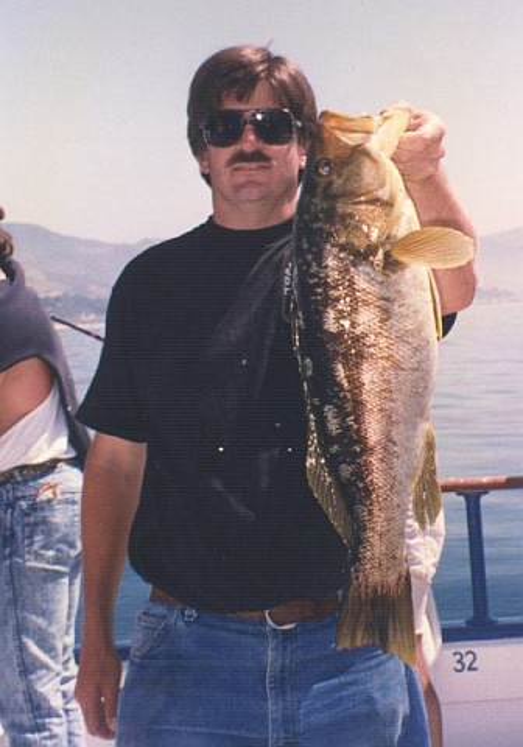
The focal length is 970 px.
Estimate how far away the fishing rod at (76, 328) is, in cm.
365.1
